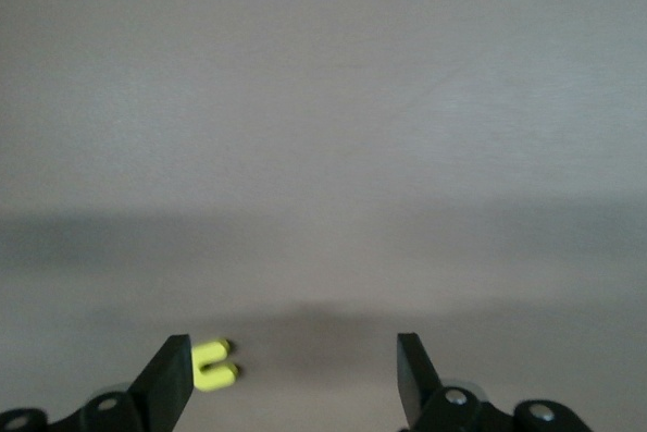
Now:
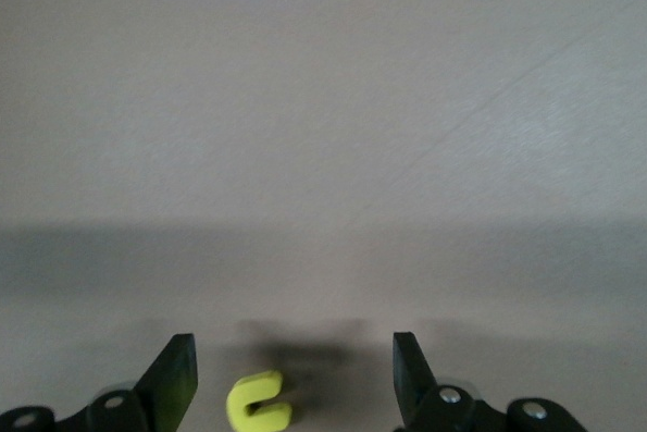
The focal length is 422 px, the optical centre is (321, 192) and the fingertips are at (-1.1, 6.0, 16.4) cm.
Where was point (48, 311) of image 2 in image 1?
[45, 289]
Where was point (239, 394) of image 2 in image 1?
[195, 358]
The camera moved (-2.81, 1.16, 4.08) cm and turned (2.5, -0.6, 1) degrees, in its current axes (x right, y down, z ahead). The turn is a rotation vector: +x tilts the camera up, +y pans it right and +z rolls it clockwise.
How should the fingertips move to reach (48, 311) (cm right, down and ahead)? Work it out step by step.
Same point in image 1: (45, 289)
Lens distortion: small
With the camera's turn undone = (45, 289) rotated by (-2.5, 0.6, -1) degrees = (50, 313)
Shift in x = 50 - 48 = 2 px, too small to triangulate
Estimated depth ≈ 19.5 cm
Right of the camera ≈ -12.8 cm
Down from the camera ≈ 5.6 cm
From the fingertips = (right, down, depth) - fingertips = (-12.8, 5.6, 19.5) - (-1.1, 6.0, 16.4) = (-11.7, -0.4, 3.1) cm
Is that point where the fingertips would close? no
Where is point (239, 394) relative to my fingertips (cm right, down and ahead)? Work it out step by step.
Same point in image 1: (195, 358)
Lens distortion: small
With the camera's turn undone = (195, 358) rotated by (-2.5, 0.6, -1) degrees = (201, 381)
Shift in x = 201 - 239 = -38 px
Pixels from centre = 201 - 321 = -120 px
Depth = (focal length · move right - pixels from centre · move ahead) / shift = (422 · (-2.81) - (-120) · 4.08) / (-38) = (-1185.82 - (-489.6)) / (-38) = -696.22 / (-38) = 18.3 cm
Right of the camera = (x - centre x) · depth / focal length = (239 - 321) · 18.3 / 422 = -3.6 cm
Down from the camera = (y - centre y) · depth / focal length = (394 - 192) · 18.3 / 422 = 8.8 cm
From the fingertips = (right, down, depth) - fingertips = (-3.6, 8.8, 18.3) - (-1.1, 6.0, 16.4) = (-2.5, 2.8, 1.9) cm
Is that point where the fingertips would close? no
